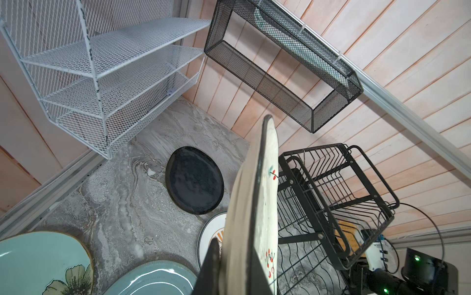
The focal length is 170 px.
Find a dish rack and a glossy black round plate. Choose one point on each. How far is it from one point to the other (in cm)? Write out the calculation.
Dish rack: pixel (100, 60), depth ≈ 20.1 cm
Glossy black round plate: pixel (193, 176), depth ≈ 48.8 cm
Difference in the image plane ≈ 17.9 cm
Depth difference = 48.8 − 20.1 = 28.7 cm
Straight-line distance = √(difference in the image plane² + depth difference²) = √(17.9² + 28.7²) = 33.8 cm
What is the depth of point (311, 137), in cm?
60.3
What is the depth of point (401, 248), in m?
0.743
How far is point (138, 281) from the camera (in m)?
0.325
